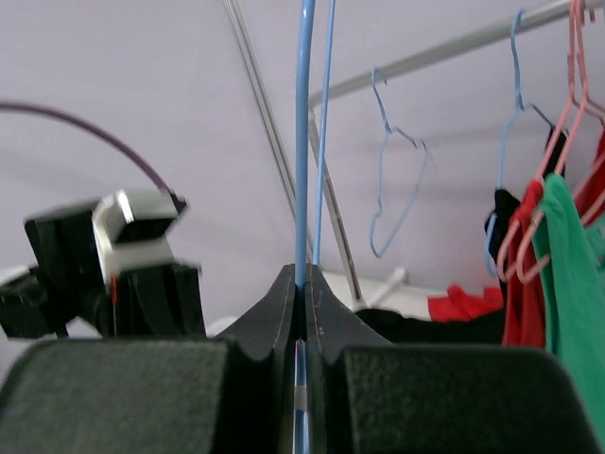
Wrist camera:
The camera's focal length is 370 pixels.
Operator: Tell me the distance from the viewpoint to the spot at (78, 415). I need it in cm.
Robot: 3.0 cm, roughly.
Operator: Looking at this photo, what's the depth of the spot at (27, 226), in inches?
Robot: About 12.7 in.
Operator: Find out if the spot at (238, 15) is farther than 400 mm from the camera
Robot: Yep.
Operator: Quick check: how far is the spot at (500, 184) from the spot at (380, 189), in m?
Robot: 0.282 m
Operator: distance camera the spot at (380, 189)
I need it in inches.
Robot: 35.8 in or so.
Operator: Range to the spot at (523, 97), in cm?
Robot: Looks like 61.0 cm.
